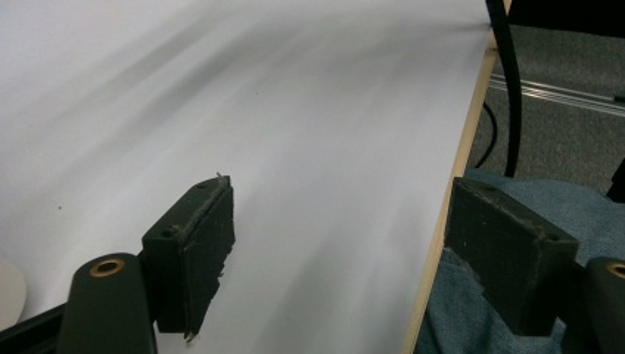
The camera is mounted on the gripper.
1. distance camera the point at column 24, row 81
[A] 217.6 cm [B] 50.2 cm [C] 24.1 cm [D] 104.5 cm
C
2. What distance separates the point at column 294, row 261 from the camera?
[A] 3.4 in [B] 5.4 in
B
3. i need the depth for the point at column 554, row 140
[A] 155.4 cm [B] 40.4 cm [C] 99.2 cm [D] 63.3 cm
C
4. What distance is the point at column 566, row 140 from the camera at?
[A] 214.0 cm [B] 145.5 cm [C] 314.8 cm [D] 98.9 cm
D
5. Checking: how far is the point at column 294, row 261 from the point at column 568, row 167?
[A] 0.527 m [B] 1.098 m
B
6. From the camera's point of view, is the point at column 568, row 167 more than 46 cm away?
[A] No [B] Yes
B
